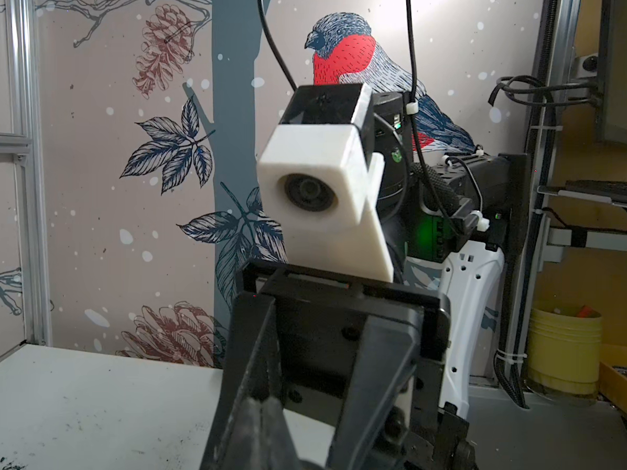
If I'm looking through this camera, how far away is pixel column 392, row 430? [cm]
15.9 centimeters
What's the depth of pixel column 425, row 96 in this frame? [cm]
68.4 centimeters
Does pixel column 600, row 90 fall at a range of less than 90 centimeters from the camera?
Yes
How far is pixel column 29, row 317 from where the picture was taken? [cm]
73.8 centimeters
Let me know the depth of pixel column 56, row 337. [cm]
77.9 centimeters
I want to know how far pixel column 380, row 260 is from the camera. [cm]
16.7 centimeters
